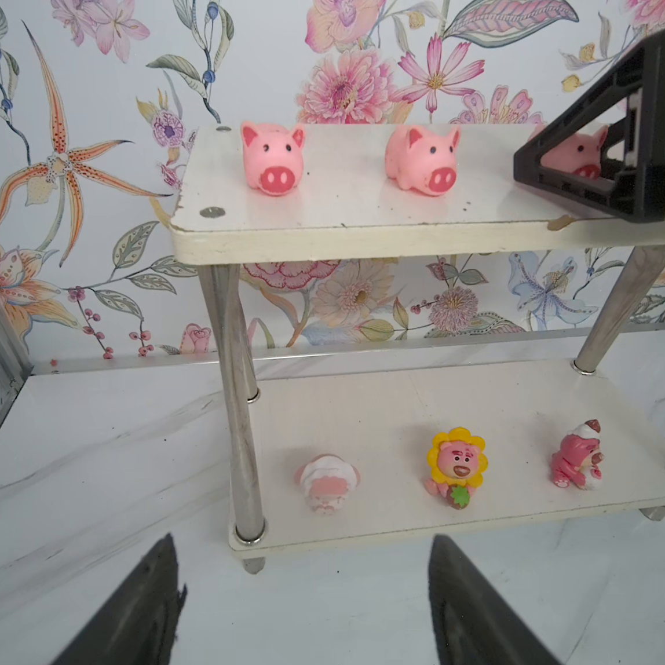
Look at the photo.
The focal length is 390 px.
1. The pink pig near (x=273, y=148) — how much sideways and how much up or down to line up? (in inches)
0.6 to the left, then 3.1 up
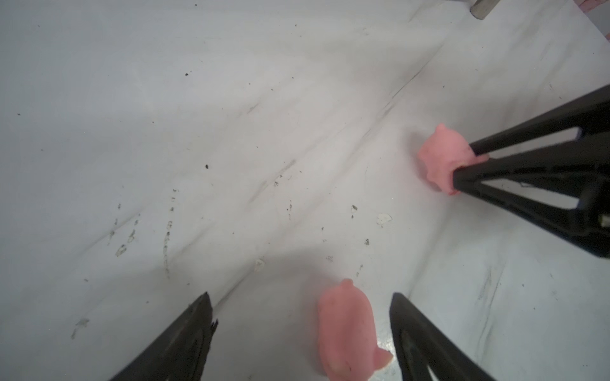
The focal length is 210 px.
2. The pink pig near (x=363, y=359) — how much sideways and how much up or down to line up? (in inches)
1.1 to the right, then 0.9 down
